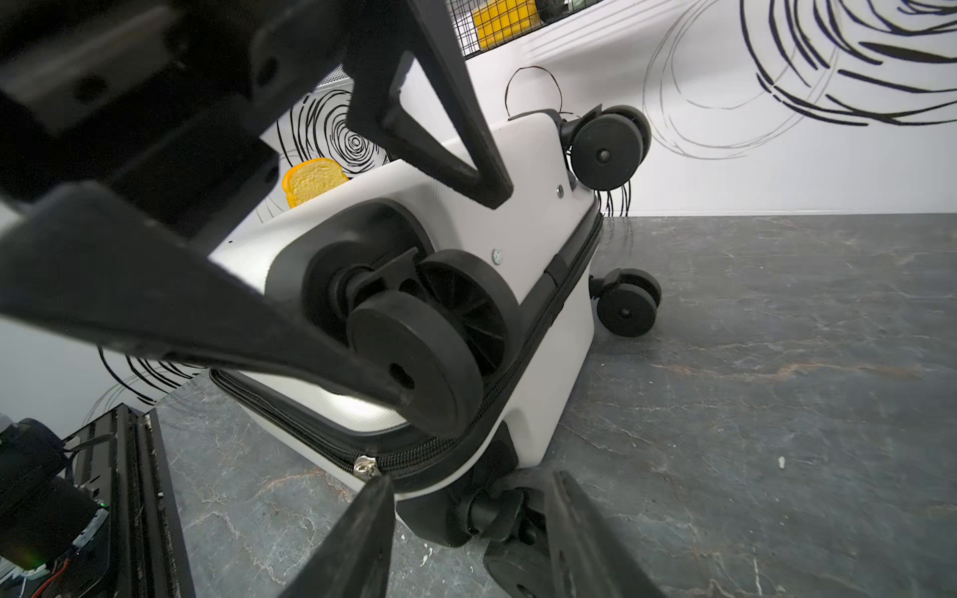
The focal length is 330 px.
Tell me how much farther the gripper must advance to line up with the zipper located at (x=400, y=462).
approx. 50 mm
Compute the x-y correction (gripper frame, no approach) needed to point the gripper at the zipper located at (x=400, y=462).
left 35 mm / down 52 mm
